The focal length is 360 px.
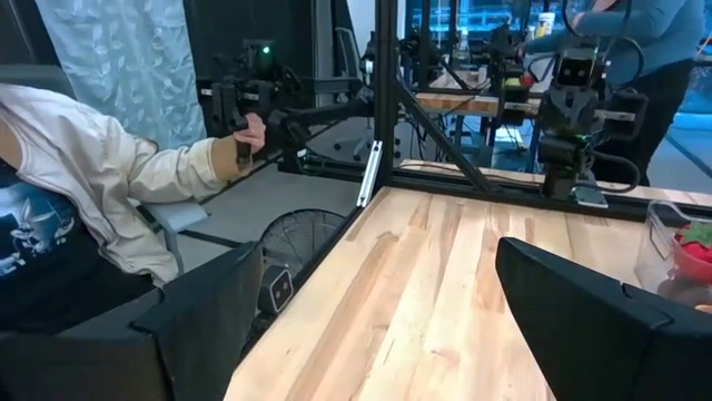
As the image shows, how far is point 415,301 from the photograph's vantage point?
19.41 inches

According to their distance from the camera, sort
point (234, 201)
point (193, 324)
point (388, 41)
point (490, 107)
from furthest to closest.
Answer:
1. point (234, 201)
2. point (490, 107)
3. point (388, 41)
4. point (193, 324)

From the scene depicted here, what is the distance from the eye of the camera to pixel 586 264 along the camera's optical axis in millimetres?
555

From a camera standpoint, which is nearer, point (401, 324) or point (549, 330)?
point (549, 330)

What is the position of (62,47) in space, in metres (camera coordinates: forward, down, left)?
(1.757, -0.737, 1.431)

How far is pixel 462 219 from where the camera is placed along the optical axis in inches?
27.12

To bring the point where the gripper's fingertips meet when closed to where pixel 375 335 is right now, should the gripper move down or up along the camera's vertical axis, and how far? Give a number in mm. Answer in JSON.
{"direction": "down", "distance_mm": 150}

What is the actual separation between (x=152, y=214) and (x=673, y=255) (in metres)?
1.039

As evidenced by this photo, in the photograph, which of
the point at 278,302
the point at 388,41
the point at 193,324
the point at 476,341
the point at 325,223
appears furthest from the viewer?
the point at 325,223

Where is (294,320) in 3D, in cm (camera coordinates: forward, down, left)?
(46.6, 15.8, 7.7)

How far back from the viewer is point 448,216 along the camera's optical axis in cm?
70.3

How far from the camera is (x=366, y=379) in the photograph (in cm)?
38.7

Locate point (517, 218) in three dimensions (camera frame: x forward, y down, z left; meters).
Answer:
(0.688, 0.040, -0.312)

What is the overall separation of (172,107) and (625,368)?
8.873 feet

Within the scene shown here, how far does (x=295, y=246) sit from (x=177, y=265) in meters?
0.491

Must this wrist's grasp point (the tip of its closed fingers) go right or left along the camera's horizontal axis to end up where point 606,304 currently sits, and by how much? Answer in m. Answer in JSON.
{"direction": "right", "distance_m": 0.037}

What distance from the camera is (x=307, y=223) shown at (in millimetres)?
1316

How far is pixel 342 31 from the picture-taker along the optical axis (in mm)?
2932

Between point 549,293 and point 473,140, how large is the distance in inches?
125.73

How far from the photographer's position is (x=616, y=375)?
66 millimetres

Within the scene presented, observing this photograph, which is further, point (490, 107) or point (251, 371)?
point (490, 107)

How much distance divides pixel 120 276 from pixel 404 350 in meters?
0.733

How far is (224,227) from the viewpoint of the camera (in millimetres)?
2355

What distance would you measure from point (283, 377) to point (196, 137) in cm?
251.7

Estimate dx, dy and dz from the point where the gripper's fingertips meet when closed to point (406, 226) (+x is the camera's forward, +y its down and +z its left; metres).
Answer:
(0.562, 0.035, -0.086)

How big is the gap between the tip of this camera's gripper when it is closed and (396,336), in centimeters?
36.4
